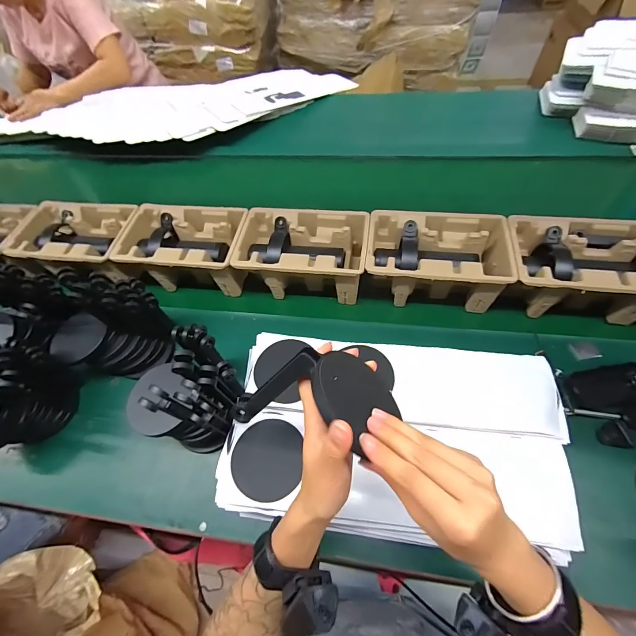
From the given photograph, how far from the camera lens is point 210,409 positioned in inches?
14.83

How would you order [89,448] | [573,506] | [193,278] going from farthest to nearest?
[193,278], [89,448], [573,506]

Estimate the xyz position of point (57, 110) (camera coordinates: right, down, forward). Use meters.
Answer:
(-0.796, -0.636, 0.998)

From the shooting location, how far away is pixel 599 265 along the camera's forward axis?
1.574ft

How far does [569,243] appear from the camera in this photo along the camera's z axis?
521mm

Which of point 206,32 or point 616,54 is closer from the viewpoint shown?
point 616,54

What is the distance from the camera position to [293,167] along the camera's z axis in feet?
3.443

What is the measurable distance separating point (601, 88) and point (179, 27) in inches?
65.71

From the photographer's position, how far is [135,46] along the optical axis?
119.4cm

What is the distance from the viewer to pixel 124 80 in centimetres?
108.6

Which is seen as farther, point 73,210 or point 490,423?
point 73,210

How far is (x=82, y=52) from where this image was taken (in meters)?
1.079

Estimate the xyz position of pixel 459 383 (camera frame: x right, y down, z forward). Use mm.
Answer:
(194, 89, 448)

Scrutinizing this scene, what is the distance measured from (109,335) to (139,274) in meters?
0.197

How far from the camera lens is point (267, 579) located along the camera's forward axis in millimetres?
293

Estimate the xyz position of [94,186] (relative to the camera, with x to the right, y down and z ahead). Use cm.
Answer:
(-95.4, -56.0, 139.2)

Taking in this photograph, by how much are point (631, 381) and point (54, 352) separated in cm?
88.2

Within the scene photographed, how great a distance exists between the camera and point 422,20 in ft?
5.142

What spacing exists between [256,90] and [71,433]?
1040 mm

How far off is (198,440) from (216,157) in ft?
2.639

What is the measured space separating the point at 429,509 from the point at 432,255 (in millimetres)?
427

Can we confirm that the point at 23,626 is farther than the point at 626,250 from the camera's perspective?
Yes

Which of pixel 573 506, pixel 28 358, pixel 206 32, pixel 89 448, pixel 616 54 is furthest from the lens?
pixel 206 32
